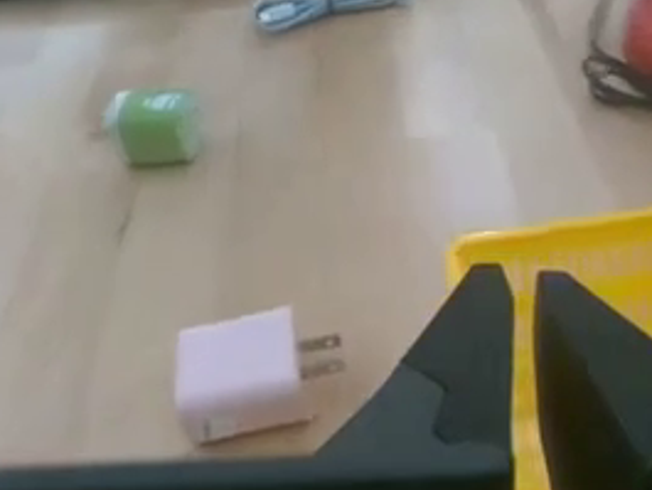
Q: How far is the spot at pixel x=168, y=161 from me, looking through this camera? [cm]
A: 45.0 cm
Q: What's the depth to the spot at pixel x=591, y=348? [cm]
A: 7.7 cm
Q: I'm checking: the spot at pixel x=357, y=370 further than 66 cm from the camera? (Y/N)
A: N
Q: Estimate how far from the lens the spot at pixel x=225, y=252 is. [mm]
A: 394 mm
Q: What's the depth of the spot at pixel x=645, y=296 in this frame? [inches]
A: 11.7 in
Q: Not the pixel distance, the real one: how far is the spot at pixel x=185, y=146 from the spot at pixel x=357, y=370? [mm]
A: 179 mm
